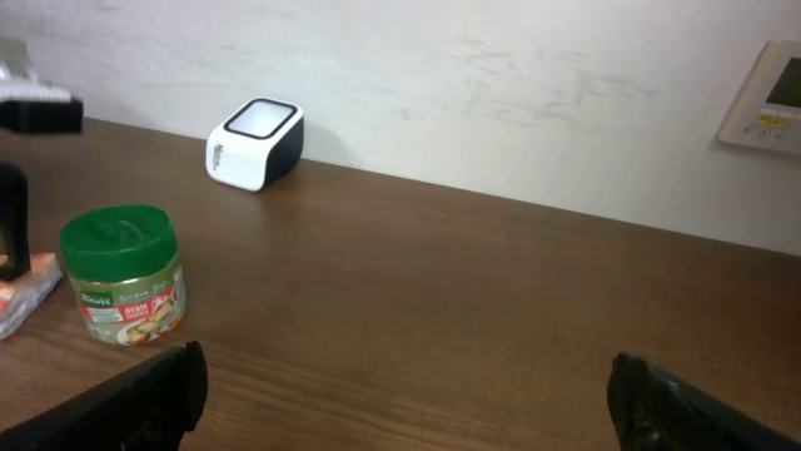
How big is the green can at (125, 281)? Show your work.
Physical span ≈ 9.9 cm
Edge pixels: (111, 207), (138, 342)
Span in the image = √((138 − 111)² + (342 − 207)²) = 138 px
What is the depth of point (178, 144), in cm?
62.5
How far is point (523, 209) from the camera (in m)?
0.598
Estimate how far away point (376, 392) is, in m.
0.290
